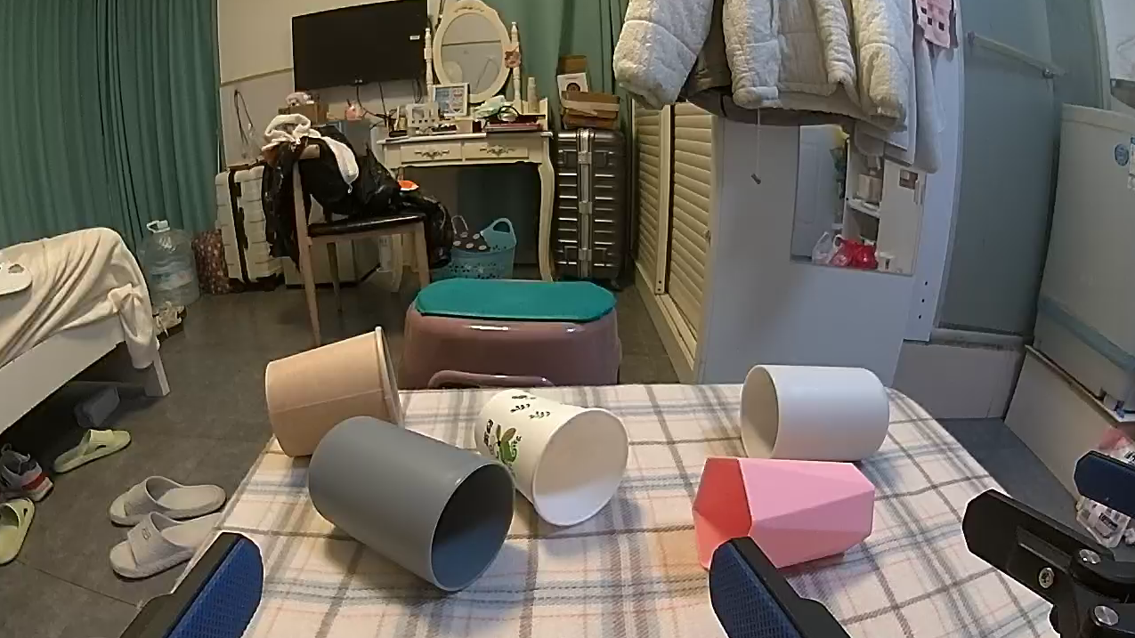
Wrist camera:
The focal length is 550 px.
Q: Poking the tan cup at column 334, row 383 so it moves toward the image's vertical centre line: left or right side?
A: left
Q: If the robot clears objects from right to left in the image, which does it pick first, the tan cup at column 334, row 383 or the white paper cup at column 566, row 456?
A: the white paper cup
